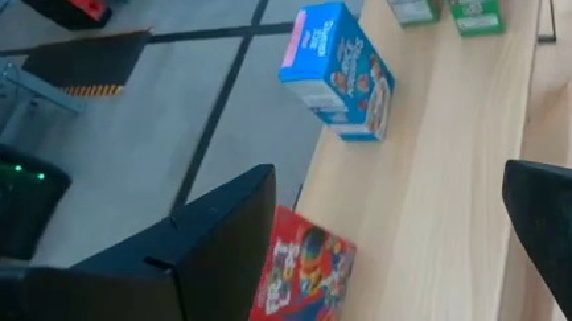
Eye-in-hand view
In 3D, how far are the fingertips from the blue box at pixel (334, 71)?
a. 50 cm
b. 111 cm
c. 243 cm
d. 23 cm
d.
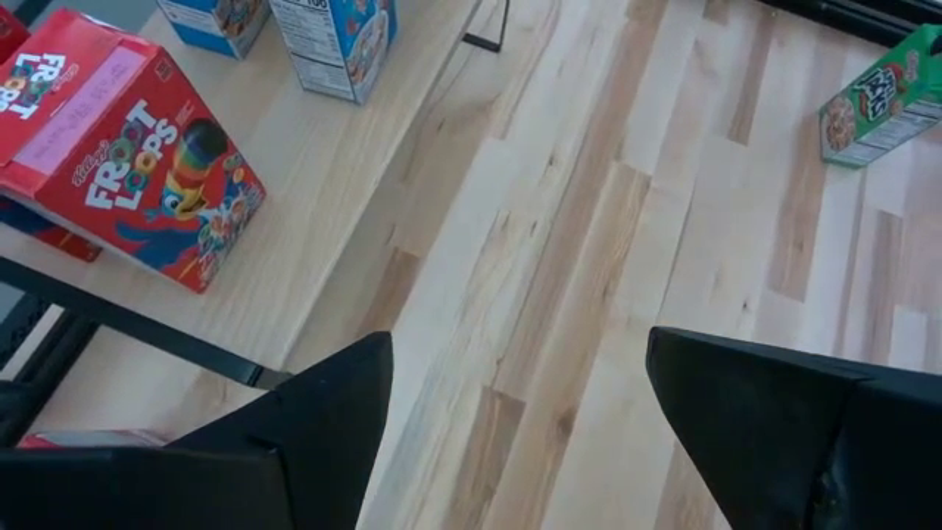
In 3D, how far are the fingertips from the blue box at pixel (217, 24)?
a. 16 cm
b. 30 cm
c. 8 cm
b.
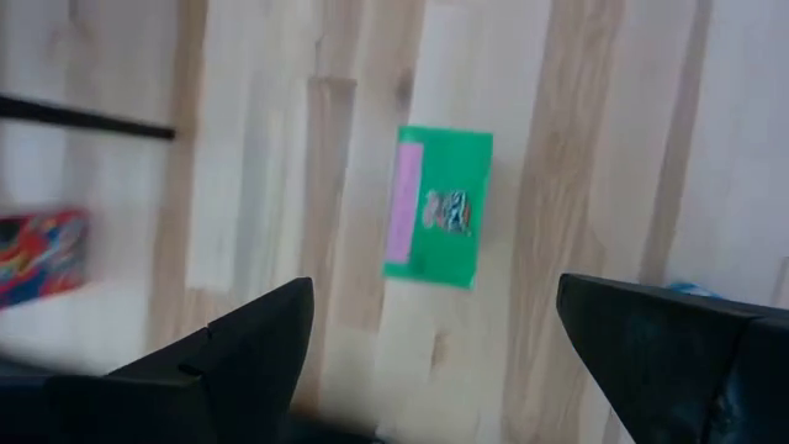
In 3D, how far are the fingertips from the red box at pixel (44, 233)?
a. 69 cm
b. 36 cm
b.
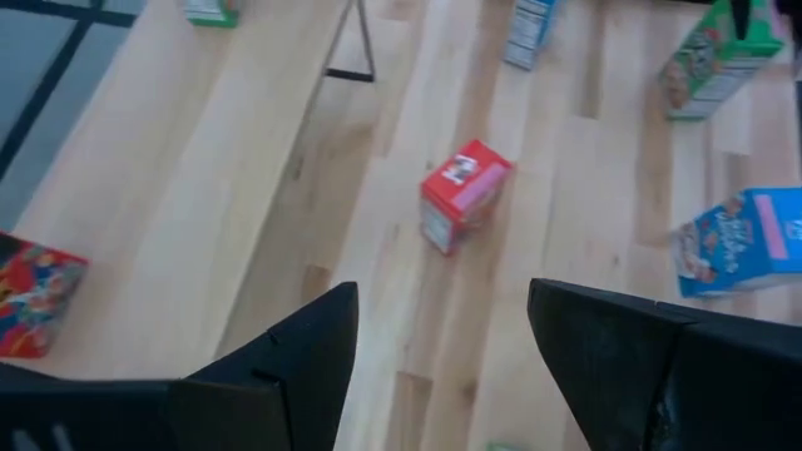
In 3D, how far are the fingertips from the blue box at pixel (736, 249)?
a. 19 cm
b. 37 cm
b.
